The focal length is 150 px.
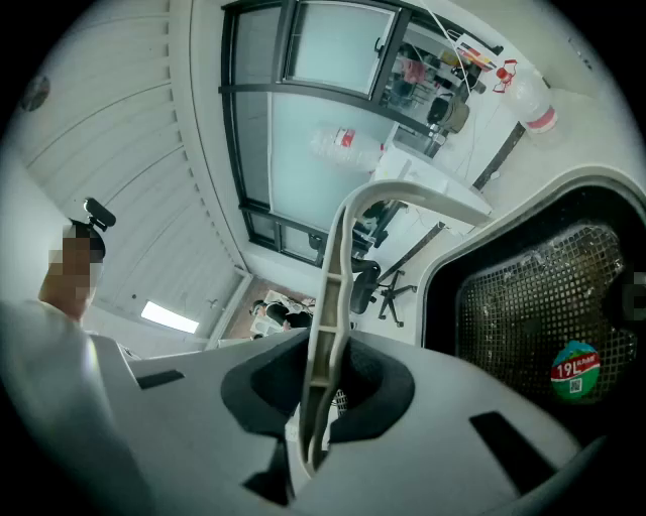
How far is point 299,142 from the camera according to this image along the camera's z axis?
134.5 centimetres

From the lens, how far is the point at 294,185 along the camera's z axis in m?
1.793

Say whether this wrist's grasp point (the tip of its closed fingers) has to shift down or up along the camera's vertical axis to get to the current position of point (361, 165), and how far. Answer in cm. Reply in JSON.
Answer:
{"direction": "up", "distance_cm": 62.1}

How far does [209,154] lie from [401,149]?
1.925 metres

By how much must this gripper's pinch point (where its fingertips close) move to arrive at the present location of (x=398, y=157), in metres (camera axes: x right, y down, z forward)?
(0.431, -0.603, 0.614)

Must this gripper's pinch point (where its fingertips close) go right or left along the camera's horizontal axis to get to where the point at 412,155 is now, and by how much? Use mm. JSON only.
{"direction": "right", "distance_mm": 505}

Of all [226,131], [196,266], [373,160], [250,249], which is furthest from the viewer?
[250,249]

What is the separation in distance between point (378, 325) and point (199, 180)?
298.9cm

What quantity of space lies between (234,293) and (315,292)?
1857mm

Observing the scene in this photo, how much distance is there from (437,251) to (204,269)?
330.4 cm

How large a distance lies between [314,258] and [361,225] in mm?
1199

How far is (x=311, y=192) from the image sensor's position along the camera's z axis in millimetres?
1809

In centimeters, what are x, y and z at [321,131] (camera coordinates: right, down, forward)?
(-0.9, -75.6, 77.8)

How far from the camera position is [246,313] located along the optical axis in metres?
3.171

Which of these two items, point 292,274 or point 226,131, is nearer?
point 226,131

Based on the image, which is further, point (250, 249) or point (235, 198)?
point (250, 249)

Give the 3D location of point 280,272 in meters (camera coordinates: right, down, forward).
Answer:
(-0.911, 0.376, 3.140)

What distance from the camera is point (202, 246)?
205.4 cm

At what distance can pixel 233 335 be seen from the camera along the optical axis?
2872mm

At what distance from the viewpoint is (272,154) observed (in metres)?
1.516

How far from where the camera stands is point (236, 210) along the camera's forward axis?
2248 mm

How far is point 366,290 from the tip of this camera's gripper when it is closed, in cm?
135.0

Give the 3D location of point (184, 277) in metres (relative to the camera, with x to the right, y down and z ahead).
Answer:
(-2.083, 0.342, 1.800)

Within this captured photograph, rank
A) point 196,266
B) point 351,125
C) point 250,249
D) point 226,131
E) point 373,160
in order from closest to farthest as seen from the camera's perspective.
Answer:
point 373,160 → point 351,125 → point 226,131 → point 196,266 → point 250,249

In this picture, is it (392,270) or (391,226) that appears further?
(392,270)

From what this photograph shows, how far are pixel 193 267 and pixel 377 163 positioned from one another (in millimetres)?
2732

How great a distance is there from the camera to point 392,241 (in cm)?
160.3
